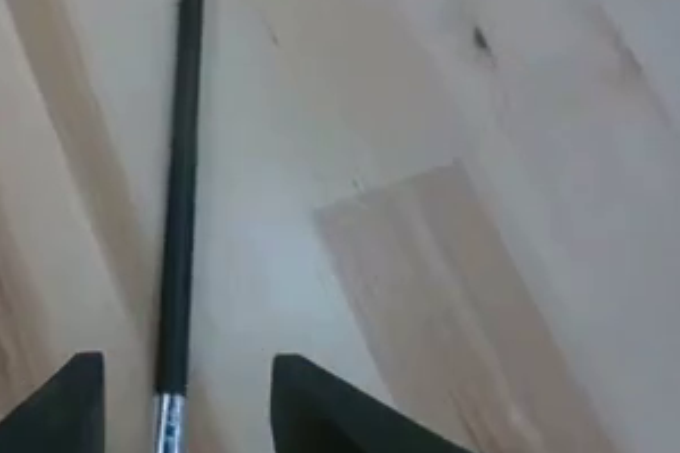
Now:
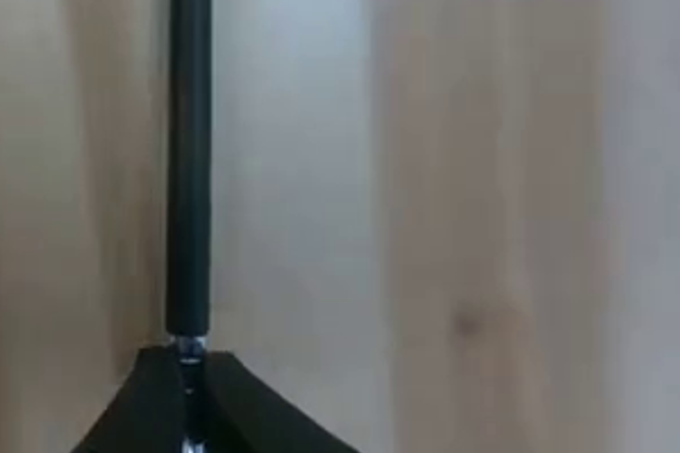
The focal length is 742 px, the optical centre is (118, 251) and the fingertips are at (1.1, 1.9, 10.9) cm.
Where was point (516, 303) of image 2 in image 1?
[525, 431]
